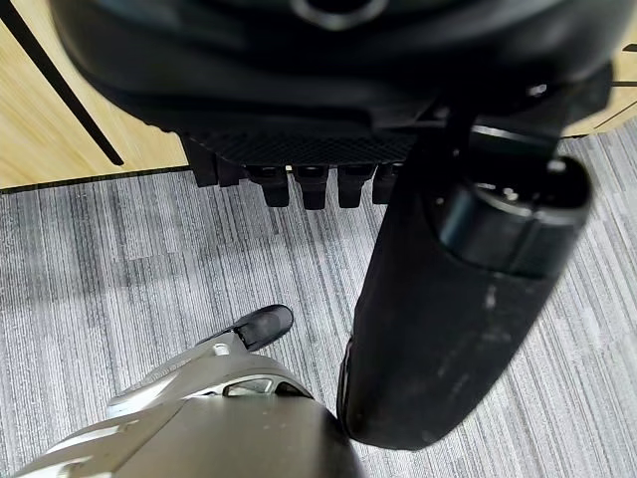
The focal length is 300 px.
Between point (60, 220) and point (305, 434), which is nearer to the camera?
point (305, 434)

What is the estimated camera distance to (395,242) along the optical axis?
63mm

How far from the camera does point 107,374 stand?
0.544m

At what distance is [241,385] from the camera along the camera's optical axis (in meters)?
0.137

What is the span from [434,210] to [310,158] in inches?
1.49

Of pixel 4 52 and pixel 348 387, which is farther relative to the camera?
pixel 4 52

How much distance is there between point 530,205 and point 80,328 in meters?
0.712

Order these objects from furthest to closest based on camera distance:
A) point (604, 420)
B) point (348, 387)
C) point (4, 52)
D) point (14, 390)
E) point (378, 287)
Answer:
point (604, 420) > point (14, 390) > point (4, 52) > point (348, 387) > point (378, 287)

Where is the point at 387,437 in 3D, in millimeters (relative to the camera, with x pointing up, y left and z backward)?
(-53, -16, -87)

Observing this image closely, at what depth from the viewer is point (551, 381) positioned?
723 mm

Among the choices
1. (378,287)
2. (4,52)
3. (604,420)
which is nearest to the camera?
(378,287)

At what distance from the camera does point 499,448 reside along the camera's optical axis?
661 mm

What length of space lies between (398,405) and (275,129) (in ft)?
0.237

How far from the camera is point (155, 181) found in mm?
623

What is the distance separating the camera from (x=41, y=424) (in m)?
0.510

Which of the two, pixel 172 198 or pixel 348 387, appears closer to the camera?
pixel 348 387

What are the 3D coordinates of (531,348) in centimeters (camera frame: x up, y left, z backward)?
(-23.3, -48.2, -73.1)

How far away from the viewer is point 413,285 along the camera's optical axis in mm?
61

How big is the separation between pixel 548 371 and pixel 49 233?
1.107m

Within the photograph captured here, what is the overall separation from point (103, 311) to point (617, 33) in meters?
0.708

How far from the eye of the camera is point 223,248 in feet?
2.046

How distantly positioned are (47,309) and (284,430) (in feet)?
2.195

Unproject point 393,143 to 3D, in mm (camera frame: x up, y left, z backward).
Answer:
(24, -14, -69)
